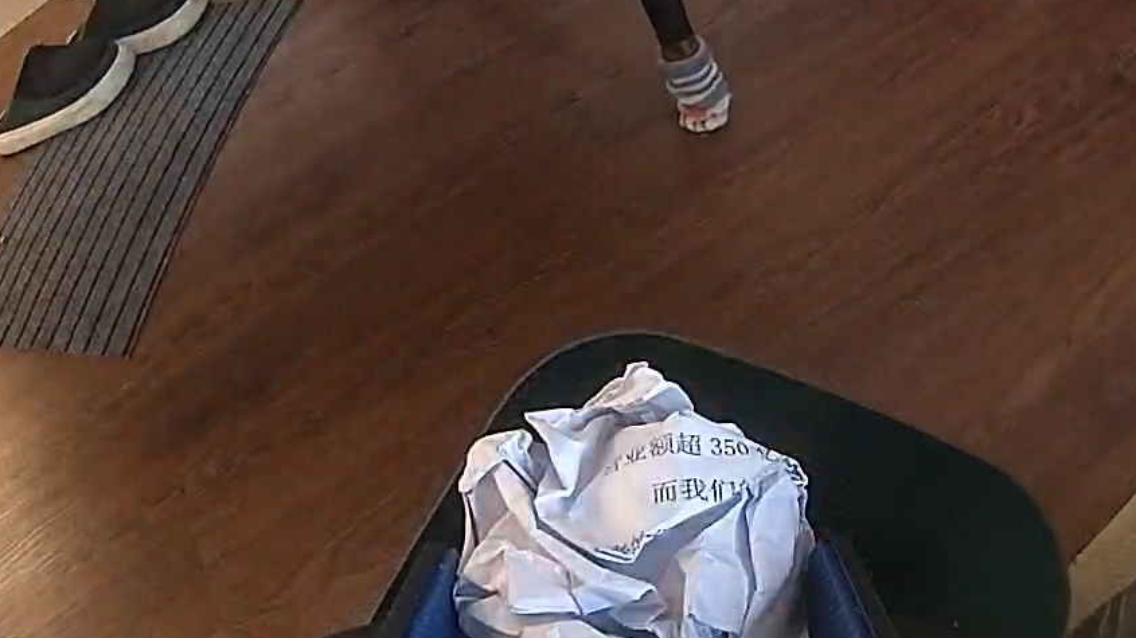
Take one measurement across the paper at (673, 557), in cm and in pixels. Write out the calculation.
Actual span ≈ 4.8 cm
Edges: (464, 552), (804, 561)
Span in pixels = √((804 − 464)² + (561 − 552)²) = 340 px
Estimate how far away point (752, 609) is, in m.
0.106
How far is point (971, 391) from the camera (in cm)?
58.3
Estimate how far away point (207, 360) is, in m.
0.701
